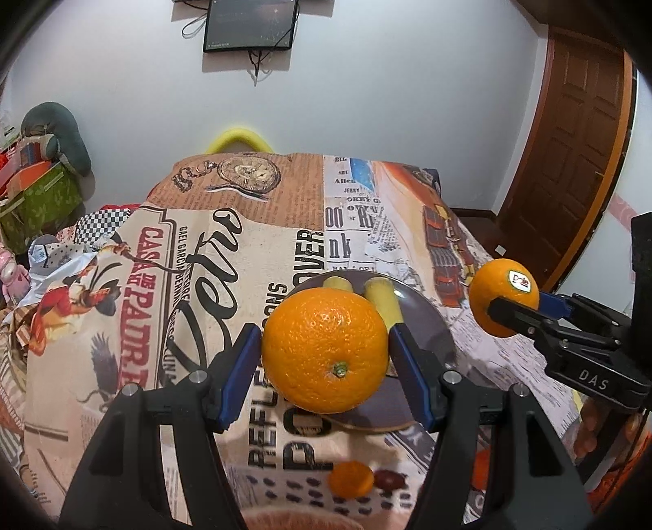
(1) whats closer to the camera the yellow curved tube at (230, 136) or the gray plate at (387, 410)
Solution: The gray plate.
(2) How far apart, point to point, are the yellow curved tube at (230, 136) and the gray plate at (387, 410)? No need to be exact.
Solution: approx 1229mm
